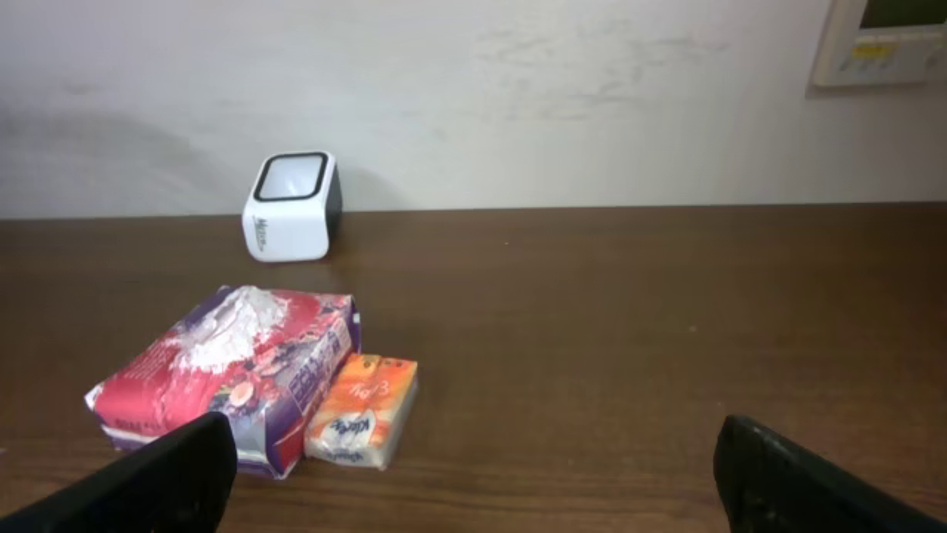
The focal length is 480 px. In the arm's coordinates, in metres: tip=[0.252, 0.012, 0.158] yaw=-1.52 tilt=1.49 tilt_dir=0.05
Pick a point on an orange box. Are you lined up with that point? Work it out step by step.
Orange box: at (352, 431)
Spot straight below the gripper: below the image
Error right in the image ≈ -0.078 m
Error up in the image ≈ 0.135 m
Image right, in the arm's axes = (cos(yaw), sin(yaw)) = (cos(-1.52), sin(-1.52)) = (0.051, -0.999)
Image up, in the arm's axes = (-sin(yaw), cos(yaw)) = (0.999, 0.051)
Move = error right × image right + error up × image up = -0.078 × (0.051, -0.999) + 0.135 × (0.999, 0.051) = (0.131, 0.085) m
Target = tip + move = (0.252, 0.012) + (0.131, 0.085) = (0.383, 0.097) m
Distance to move = √(0.131² + 0.085²) = 0.156 m
Lined up (within 0.02 m)? 0.156 ≥ 0.02, so no
